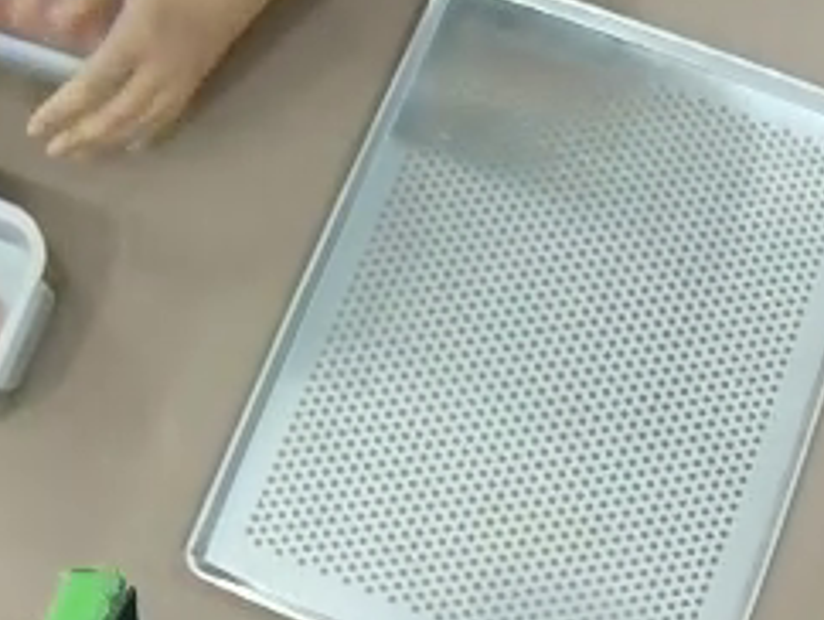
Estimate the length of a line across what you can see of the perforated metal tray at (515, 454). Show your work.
Physical span ≈ 30.6 cm
Edge pixels: (312, 265), (802, 450)
Span in pixels = √((802 − 312)² + (450 − 265)²) = 524 px
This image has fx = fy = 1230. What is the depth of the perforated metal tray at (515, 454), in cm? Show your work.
Distance = focal length × physical span ÷ span in pixels = 1230 × 30.6 ÷ 524 = 71.8 cm
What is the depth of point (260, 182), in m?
0.742
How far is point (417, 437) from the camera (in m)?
0.698
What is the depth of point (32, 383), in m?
0.714
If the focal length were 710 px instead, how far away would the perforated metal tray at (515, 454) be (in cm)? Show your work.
Distance = focal length × physical span ÷ span in pixels = 710 × 30.6 ÷ 524 = 41.5 cm
